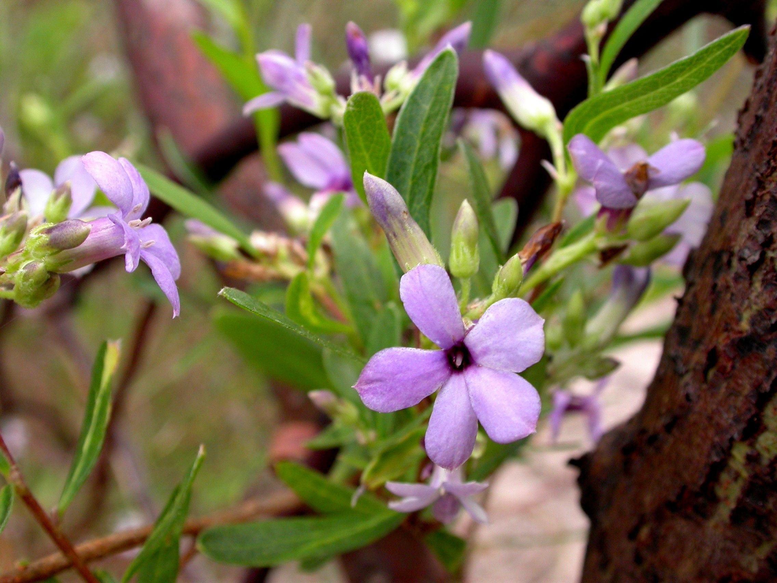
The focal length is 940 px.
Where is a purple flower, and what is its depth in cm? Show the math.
Pixel: (459, 367)
Edge pixels: (400, 282), (513, 441)
Size in pixels = √((513 − 400)² + (441 − 282)²) = 195 px
Actual size ≈ 2.1 cm
Depth = focal length × actual size / size in pixels = 940 × 2.1 / 195 = 10.1 cm
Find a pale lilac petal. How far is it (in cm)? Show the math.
Pixel: (401, 378)
Edge pixels: (357, 392), (447, 362)
Size in pixels = √((447 − 357)² + (392 − 362)²) = 95 px
Actual size ≈ 1.0 cm
Depth = focal length × actual size / size in pixels = 940 × 1.0 / 95 = 9.9 cm
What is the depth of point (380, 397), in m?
0.101
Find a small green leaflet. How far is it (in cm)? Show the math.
Pixel: (295, 537)
Edge pixels: (200, 549), (404, 518)
Size in pixels = √((404 − 200)² + (549 − 518)²) = 206 px
Actual size ≈ 3.1 cm
Depth = focal length × actual size / size in pixels = 940 × 3.1 / 206 = 14.1 cm
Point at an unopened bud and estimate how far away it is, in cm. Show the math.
Pixel: (398, 225)
Edge pixels: (365, 172), (440, 267)
Size in pixels = √((440 − 365)² + (267 − 172)²) = 121 px
Actual size ≈ 1.4 cm
Depth = focal length × actual size / size in pixels = 940 × 1.4 / 121 = 10.9 cm
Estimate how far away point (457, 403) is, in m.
0.103
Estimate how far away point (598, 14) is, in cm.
13.5
